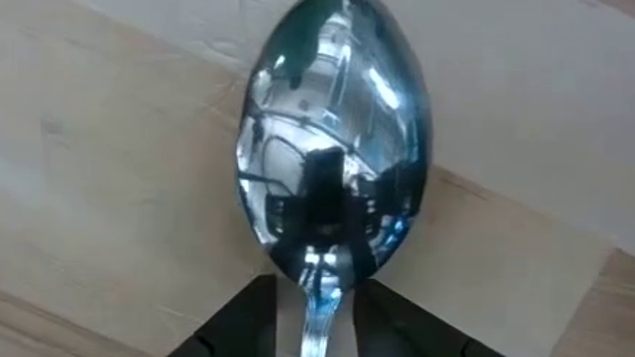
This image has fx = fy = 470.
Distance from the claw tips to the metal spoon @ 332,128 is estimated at 0.041 m.
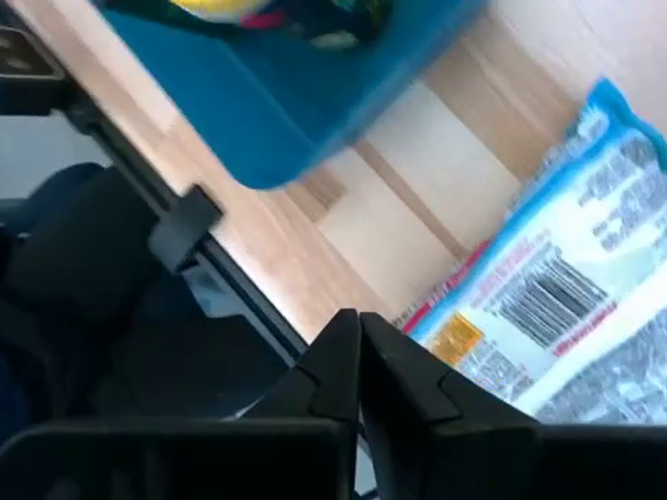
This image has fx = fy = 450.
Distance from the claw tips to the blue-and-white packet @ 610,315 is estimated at 0.098 m.
